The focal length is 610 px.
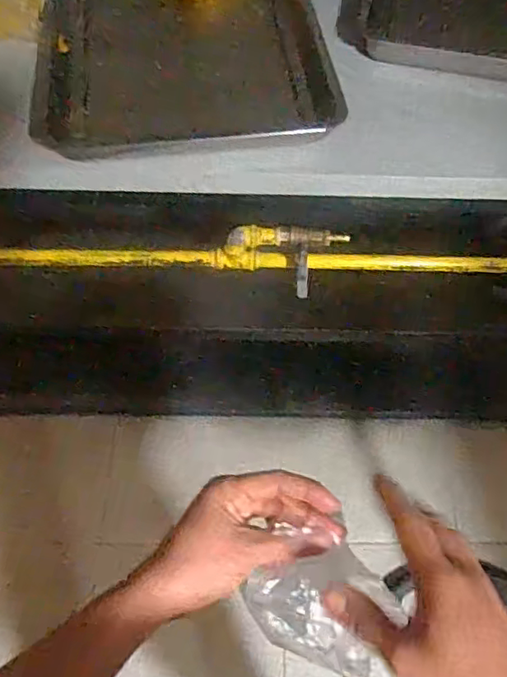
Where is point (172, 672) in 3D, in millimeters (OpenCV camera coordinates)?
(-160, 660, 1208)

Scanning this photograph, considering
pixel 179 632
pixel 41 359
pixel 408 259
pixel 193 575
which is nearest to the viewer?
pixel 193 575

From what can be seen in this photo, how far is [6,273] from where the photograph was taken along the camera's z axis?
4.232ft

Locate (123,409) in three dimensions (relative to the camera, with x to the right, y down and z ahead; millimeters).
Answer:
(-303, 167, 1437)

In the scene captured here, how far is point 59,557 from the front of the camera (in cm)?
138.5

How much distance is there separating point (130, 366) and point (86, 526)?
1.231 ft

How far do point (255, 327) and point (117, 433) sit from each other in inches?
16.15

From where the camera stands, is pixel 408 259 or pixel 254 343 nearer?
pixel 408 259

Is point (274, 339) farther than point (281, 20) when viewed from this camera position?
Yes

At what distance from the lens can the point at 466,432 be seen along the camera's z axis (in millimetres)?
1393

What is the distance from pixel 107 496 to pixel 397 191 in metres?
0.936

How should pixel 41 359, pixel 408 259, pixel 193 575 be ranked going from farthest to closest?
pixel 41 359, pixel 408 259, pixel 193 575

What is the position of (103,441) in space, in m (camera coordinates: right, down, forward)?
(-0.351, 0.240, 1.436)

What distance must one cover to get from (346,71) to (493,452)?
35.88 inches

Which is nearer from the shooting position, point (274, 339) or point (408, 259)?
point (408, 259)

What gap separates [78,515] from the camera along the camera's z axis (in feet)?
4.590

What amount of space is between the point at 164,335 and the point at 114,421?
235mm

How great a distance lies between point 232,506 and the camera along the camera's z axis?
1.315ft

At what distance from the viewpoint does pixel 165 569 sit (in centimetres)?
38.4

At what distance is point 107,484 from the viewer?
4.674 feet

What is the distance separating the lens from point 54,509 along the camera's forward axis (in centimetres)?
140.4

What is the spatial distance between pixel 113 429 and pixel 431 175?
0.901m

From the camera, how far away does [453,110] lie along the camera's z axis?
971mm
